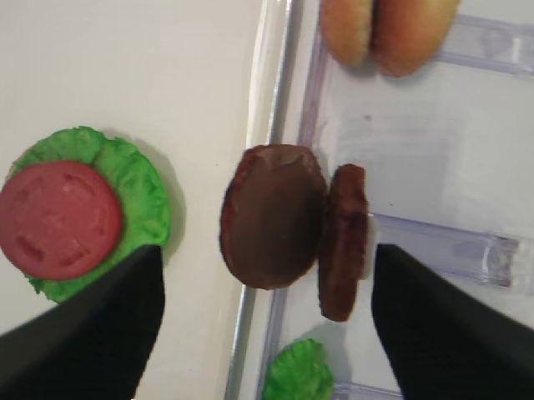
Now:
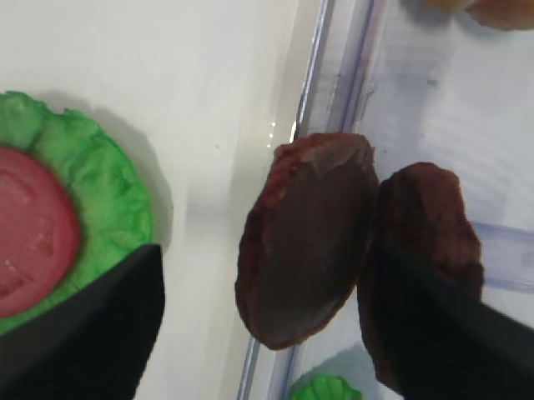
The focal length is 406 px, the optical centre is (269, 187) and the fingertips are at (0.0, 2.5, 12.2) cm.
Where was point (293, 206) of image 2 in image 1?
[253, 184]
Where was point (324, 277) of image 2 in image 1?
[286, 245]
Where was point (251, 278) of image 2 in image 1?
[226, 226]
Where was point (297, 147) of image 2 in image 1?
[256, 149]
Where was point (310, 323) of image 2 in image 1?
[277, 277]
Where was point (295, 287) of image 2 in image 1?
[261, 243]
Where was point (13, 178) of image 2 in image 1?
[80, 182]
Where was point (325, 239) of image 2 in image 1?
[281, 214]
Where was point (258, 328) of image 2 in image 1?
[233, 263]
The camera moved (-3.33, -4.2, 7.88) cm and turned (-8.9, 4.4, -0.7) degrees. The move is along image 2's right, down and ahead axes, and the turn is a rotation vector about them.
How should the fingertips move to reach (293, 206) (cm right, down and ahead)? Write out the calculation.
In image 1: (253, 184)
Lens distortion: small
With the camera's turn undone = (253, 184) rotated by (8.9, -4.4, 0.7) degrees = (222, 120)
Parallax in y = 120 - 206 = -86 px
Pixels from centre = 120 - 187 = -67 px
Depth = (focal length * move down - pixels from centre * move ahead) / parallax = (406 * (-4.2) - (-67) * 7.88) / (-86) = (-1705.2 - (-527.96)) / (-86) = -1177.24 / (-86) = 13.7 cm
Right of the camera = (x - centre x) * depth / focal length = (293 - 269) * 13.7 / 406 = 0.8 cm
Down from the camera = (y - centre y) * depth / focal length = (206 - 187) * 13.7 / 406 = 0.6 cm
From the fingertips = (right, down, depth) - fingertips = (0.8, 0.6, 13.7) - (0.0, 2.5, 12.2) = (0.8, -1.9, 1.5) cm
Between the fingers? no
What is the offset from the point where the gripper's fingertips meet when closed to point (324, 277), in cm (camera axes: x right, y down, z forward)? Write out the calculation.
In image 1: (286, 245)
Lens distortion: small
With the camera's turn undone = (286, 245) rotated by (8.9, -4.4, 0.7) degrees = (254, 182)
Parallax in y = 182 - 277 = -95 px
Pixels from centre = 182 - 187 = -5 px
Depth = (focal length * move down - pixels from centre * move ahead) / parallax = (406 * (-4.2) - (-5) * 7.88) / (-95) = (-1705.2 - (-39.4)) / (-95) = -1665.8 / (-95) = 17.5 cm
Right of the camera = (x - centre x) * depth / focal length = (324 - 269) * 17.5 / 406 = 2.4 cm
Down from the camera = (y - centre y) * depth / focal length = (277 - 187) * 17.5 / 406 = 3.9 cm
From the fingertips = (right, down, depth) - fingertips = (2.4, 3.9, 17.5) - (0.0, 2.5, 12.2) = (2.4, 1.4, 5.3) cm
Between the fingers? no
